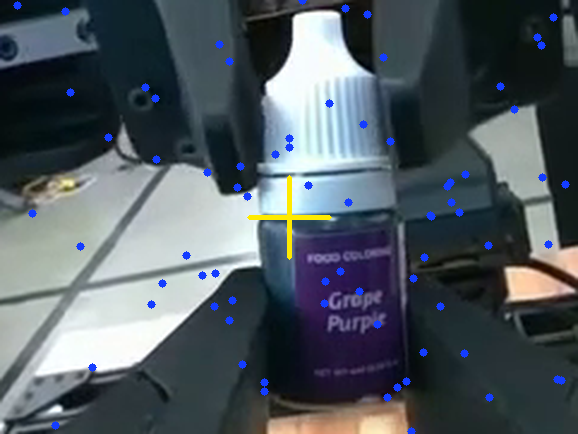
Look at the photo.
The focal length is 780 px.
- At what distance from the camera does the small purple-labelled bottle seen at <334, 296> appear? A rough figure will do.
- Roughly 4 in.
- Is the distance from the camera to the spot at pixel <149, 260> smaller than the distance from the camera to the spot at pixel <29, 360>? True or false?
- False.
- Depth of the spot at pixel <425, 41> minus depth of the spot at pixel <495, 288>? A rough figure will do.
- Roughly -17 in.
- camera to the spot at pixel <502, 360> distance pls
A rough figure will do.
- Roughly 3 in.
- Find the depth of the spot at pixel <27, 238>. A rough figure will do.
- Roughly 151 in.
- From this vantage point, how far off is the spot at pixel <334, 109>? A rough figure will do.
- Roughly 4 in.
